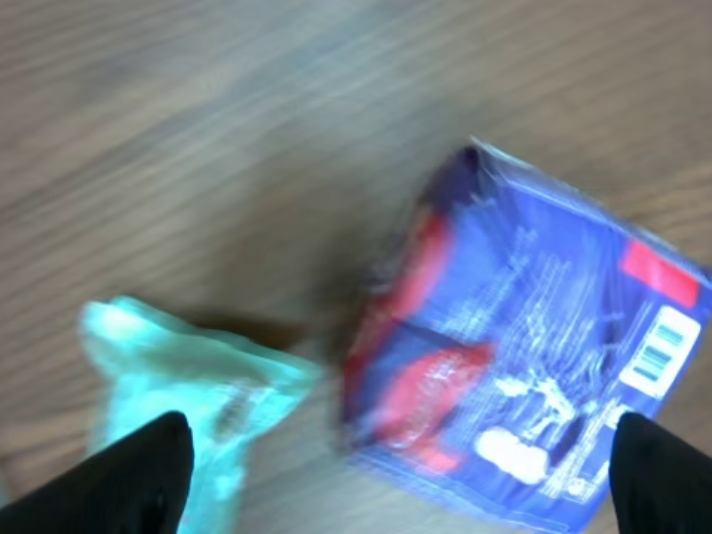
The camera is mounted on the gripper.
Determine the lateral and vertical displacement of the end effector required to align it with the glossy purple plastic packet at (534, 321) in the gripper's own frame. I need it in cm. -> right 5.3, down 2.5
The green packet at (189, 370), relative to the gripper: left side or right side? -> left
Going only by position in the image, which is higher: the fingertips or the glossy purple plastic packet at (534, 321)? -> the glossy purple plastic packet at (534, 321)
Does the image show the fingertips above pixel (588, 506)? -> yes
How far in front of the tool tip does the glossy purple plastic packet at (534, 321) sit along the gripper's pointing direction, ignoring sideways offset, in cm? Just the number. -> 8.2
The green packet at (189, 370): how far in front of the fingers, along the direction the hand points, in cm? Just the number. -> 8.1
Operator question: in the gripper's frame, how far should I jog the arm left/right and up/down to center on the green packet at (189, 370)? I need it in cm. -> left 8.0, down 4.7
